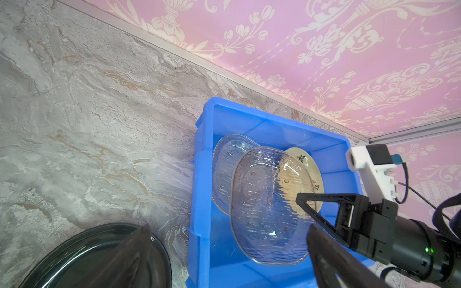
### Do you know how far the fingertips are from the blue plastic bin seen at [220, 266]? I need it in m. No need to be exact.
0.22 metres.

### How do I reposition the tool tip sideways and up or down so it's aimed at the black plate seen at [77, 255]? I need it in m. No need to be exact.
Left by 0.17 metres, down by 0.11 metres.

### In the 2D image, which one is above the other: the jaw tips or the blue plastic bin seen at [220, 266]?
The jaw tips.

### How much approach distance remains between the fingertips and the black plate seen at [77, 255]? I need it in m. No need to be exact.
0.05 metres.

